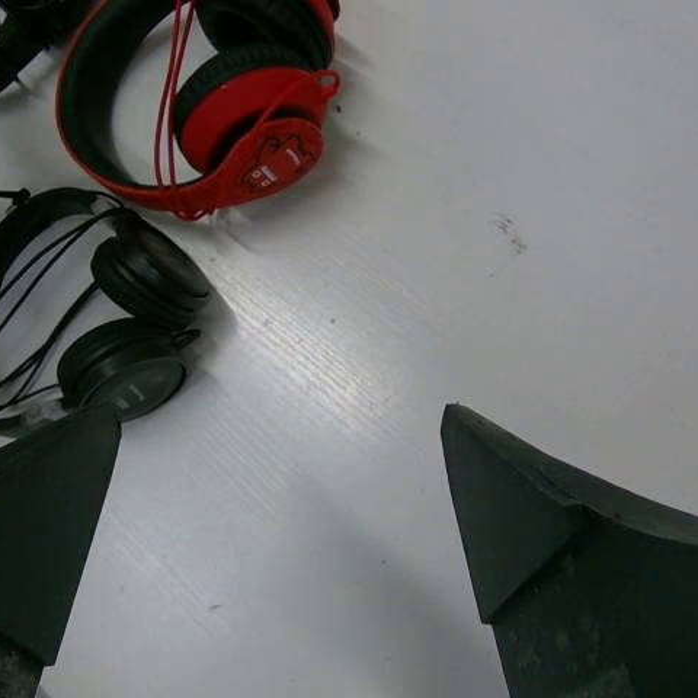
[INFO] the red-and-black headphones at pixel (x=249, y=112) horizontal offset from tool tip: Left: 2.1 centimetres.
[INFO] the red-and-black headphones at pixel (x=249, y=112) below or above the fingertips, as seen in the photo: Above.
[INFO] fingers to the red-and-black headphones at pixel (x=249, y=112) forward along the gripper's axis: 19.6 centimetres.
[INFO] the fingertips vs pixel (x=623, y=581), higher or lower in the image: Higher.
